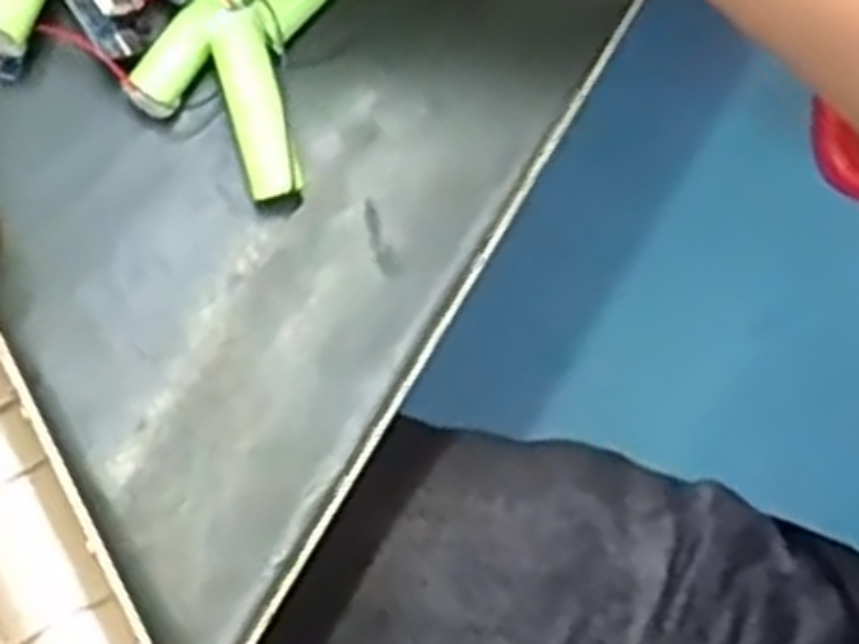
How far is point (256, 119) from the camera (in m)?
0.343
